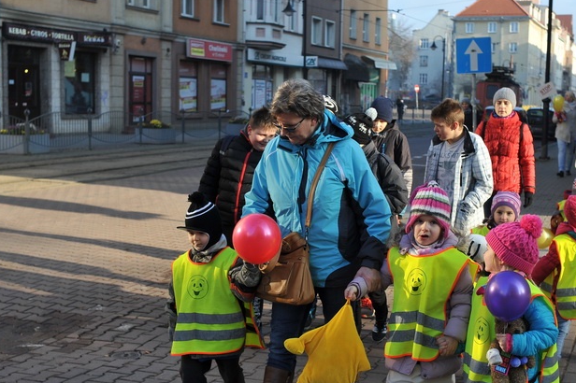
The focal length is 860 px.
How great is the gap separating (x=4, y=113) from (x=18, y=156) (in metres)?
5.06

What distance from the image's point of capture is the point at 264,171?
4.72 metres

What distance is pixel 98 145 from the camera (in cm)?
2887

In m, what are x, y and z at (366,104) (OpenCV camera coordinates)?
(5.27, -5.90, 58.25)

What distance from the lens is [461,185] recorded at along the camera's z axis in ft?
21.6

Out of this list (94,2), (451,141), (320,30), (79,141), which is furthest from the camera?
(320,30)

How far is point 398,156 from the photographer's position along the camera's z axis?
7.69 m

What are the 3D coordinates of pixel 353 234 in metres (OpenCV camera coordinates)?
(0.35, 0.23, 4.58)

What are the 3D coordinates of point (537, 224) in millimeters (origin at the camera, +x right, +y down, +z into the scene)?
(1222, 162, 4188)

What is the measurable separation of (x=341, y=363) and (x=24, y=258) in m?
6.54

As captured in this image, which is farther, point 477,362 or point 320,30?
point 320,30

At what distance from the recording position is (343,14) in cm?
5593

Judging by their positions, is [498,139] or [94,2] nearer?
[498,139]

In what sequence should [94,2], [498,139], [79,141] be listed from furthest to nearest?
[94,2] → [79,141] → [498,139]

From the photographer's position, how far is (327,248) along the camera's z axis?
4.52 metres

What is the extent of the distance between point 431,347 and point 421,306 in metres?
0.21

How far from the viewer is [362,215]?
4565 millimetres

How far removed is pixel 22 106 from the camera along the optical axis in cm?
3034

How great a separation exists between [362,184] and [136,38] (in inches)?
1268

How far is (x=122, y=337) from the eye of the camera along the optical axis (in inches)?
269

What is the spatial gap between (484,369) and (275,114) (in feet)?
5.38

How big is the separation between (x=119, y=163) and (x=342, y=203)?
18807mm

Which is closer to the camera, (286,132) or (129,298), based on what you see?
(286,132)
